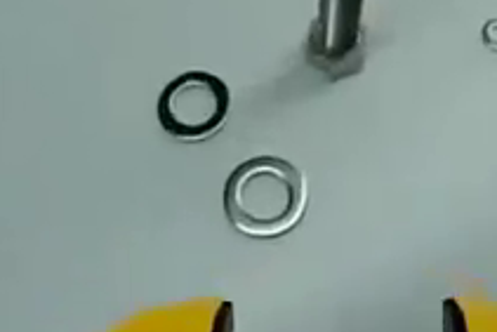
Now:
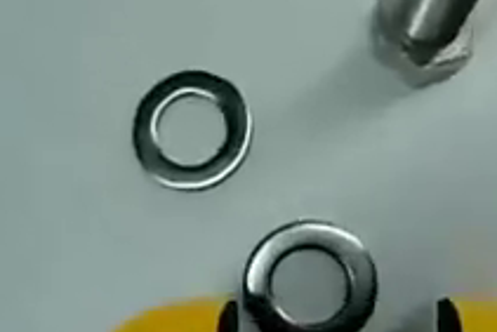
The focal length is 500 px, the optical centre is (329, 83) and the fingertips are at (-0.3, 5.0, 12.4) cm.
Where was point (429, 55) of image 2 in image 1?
[336, 60]
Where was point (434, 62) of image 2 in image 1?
[338, 64]
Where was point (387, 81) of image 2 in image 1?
[315, 77]
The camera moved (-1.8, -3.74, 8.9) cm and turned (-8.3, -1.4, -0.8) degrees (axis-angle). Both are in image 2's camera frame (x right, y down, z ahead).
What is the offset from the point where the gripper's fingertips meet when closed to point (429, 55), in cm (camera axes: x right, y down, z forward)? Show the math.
Same point in image 1: (336, 60)
Lens distortion: small
Without the rotation = (336, 60) rotated by (8.3, 1.4, 0.8) degrees = (349, -13)
Shift in x = 349 − 429 = -80 px
Pixels from centre = 349 − 329 = 20 px
Depth = (focal length × move right − pixels from centre × move ahead) ÷ shift = (500 × (-1.8) − 20 × 8.9) ÷ (-80) = (-900 − 178) ÷ (-80) = -1078 ÷ (-80) = 13.5 cm
Right of the camera = (x − centre x) × depth ÷ focal length = (429 − 329) × 13.5 ÷ 500 = 2.7 cm
Down from the camera = (y − centre y) × depth ÷ focal length = (55 − 83) × 13.5 ÷ 500 = -0.8 cm
Offset = (right, down, depth) − fingertips = (2.7, -0.8, 13.5) − (-0.3, 5.0, 12.4) = (3.0, -5.8, 1.1) cm
Between the fingers? no
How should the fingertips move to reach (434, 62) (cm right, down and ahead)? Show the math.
Same point in image 1: (338, 64)
Lens distortion: small
Without the rotation = (338, 64) rotated by (8.3, 1.4, 0.8) degrees = (351, -9)
Shift in x = 351 − 434 = -83 px
Pixels from centre = 351 − 329 = 22 px
Depth = (focal length × move right − pixels from centre × move ahead) ÷ shift = (500 × (-1.8) − 22 × 8.9) ÷ (-83) = (-900 − 195.8) ÷ (-83) = -1095.8 ÷ (-83) = 13.2 cm
Right of the camera = (x − centre x) × depth ÷ focal length = (434 − 329) × 13.2 ÷ 500 = 2.8 cm
Down from the camera = (y − centre y) × depth ÷ focal length = (62 − 83) × 13.2 ÷ 500 = -0.6 cm
Offset = (right, down, depth) − fingertips = (2.8, -0.6, 13.2) − (-0.3, 5.0, 12.4) = (3.1, -5.6, 0.8) cm
Between the fingers? no
